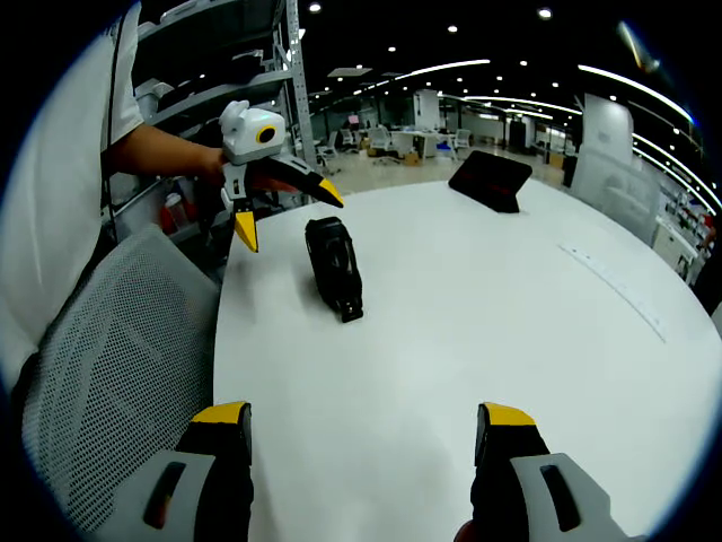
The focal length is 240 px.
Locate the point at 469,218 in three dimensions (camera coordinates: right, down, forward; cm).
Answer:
(20.7, -13.4, 42.4)

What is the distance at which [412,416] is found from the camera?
16.5cm

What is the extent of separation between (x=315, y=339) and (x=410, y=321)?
0.099 metres

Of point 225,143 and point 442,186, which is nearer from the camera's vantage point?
point 225,143

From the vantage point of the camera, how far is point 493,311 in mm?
238

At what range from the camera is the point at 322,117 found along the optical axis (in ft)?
15.475

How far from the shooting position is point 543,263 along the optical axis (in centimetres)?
29.3

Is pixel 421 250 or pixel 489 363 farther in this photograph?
pixel 421 250

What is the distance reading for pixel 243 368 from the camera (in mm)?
212

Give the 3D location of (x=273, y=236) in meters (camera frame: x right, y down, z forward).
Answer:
(-0.186, -0.102, 0.457)

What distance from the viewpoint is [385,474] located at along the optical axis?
0.428ft

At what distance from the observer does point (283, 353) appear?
8.79 inches

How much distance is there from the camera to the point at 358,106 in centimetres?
471.6

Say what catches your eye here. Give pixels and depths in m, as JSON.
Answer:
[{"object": "tape measure", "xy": [335, 265], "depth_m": 0.247}]

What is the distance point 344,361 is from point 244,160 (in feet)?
0.885

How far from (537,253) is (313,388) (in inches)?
14.88

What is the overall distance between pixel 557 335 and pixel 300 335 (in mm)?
284

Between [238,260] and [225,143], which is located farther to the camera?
[238,260]
